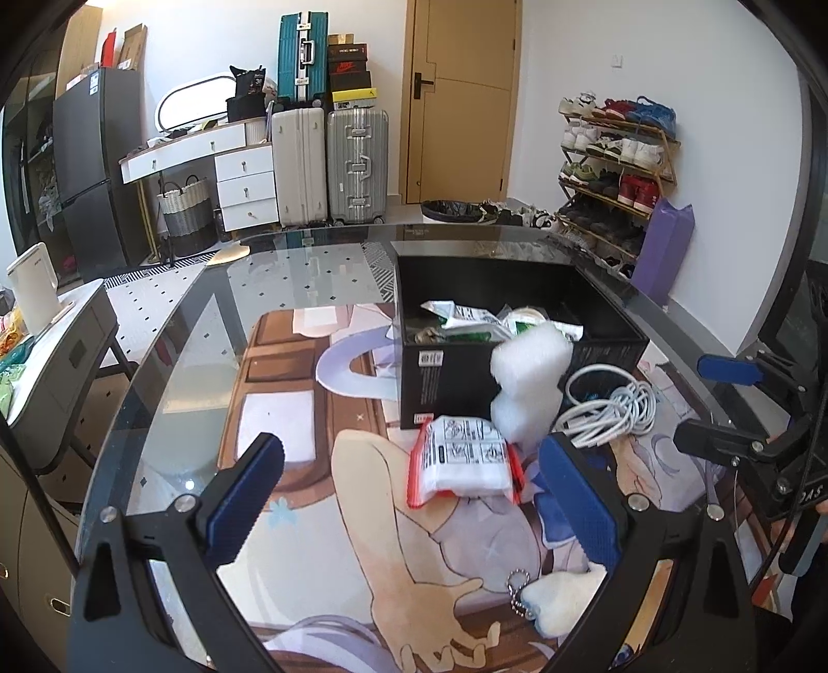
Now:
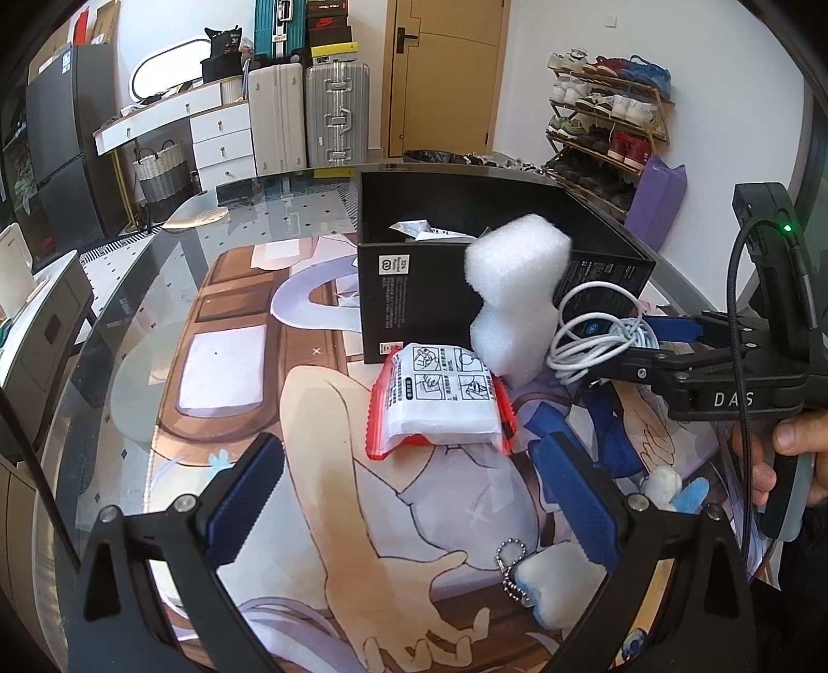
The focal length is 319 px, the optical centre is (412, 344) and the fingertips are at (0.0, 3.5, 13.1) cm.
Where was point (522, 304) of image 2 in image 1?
[533, 393]
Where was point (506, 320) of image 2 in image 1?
[519, 404]
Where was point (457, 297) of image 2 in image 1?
[479, 379]
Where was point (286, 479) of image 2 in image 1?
[338, 521]
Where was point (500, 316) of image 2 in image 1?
[515, 401]
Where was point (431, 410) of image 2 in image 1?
[459, 471]
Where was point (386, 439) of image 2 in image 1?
[423, 493]
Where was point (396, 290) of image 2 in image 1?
[431, 376]
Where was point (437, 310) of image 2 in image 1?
[462, 388]
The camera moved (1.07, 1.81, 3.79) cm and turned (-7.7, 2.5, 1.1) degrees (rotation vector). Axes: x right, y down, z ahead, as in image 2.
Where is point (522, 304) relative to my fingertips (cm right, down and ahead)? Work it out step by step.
Match in image 1: (533, 393)
Lens distortion: too large to triangulate
Depth ≈ 11.2 cm
Right of the camera ≈ 4.0 cm
Down from the camera ≈ -1.5 cm
From the fingertips = (right, down, depth) − fingertips = (4.0, -1.5, 11.2) − (0.0, 3.5, 13.1) = (4.0, -5.0, -1.9) cm
Between the fingers? no
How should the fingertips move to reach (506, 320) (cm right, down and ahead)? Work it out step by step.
Match in image 1: (519, 404)
Lens distortion: too large to triangulate
Depth ≈ 12.4 cm
Right of the camera = (x − centre x) × depth ÷ focal length = (506 − 412) × 12.4 ÷ 319 = 3.7 cm
Down from the camera = (y − centre y) × depth ÷ focal length = (320 − 344) × 12.4 ÷ 319 = -0.9 cm
From the fingertips = (right, down, depth) − fingertips = (3.7, -0.9, 12.4) − (0.0, 3.5, 13.1) = (3.7, -4.4, -0.7) cm
Between the fingers? no
